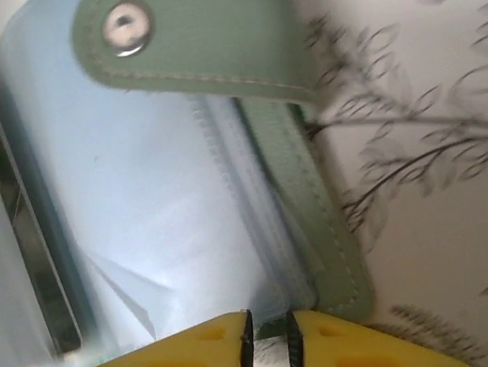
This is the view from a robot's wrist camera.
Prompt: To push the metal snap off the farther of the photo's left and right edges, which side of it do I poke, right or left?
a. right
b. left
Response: b

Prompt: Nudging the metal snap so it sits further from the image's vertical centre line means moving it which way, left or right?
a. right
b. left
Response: b

